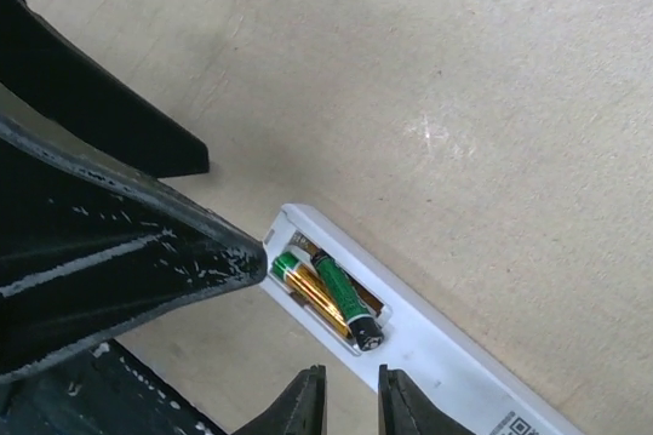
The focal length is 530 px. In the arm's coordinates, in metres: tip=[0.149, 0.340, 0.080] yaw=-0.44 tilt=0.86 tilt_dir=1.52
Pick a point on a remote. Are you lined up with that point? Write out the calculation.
Remote: at (444, 360)
Where the gripper would land if lowered straight down: (405, 348)
Gap right in the image: about 0.015 m
Gap up in the image: about -0.003 m
Image right, in the arm's axes = (cos(yaw), sin(yaw)) = (cos(-0.44), sin(-0.44)) = (0.905, -0.426)
Image up, in the arm's axes = (-sin(yaw), cos(yaw)) = (0.426, 0.905)
Move = gap right * image right + gap up * image up = 0.015 * (0.905, -0.426) + (-0.003) * (0.426, 0.905) = (0.012, -0.009) m
New position = tip + move = (0.149, 0.340) + (0.012, -0.009) = (0.161, 0.331) m
Distance to move = sqrt(0.012^2 + (-0.009)^2) = 0.015 m
Lined up (within 0.02 m)? 0.015 < 0.02, so yes
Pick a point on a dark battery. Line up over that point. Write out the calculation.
Dark battery: at (345, 304)
Where the gripper would land if lowered straight down: (405, 348)
Gap right in the image: about -0.021 m
Gap up in the image: about 0.017 m
Image right, in the arm's axes = (cos(yaw), sin(yaw)) = (cos(-0.44), sin(-0.44)) = (0.905, -0.426)
Image up, in the arm's axes = (-sin(yaw), cos(yaw)) = (0.426, 0.905)
Move = gap right * image right + gap up * image up = -0.021 * (0.905, -0.426) + 0.017 * (0.426, 0.905) = (-0.012, 0.024) m
New position = tip + move = (0.149, 0.340) + (-0.012, 0.024) = (0.137, 0.364) m
Distance to move = sqrt((-0.012)^2 + 0.024^2) = 0.027 m
Lined up to begin with (within 0.02 m)? 0.027 >= 0.02, so no
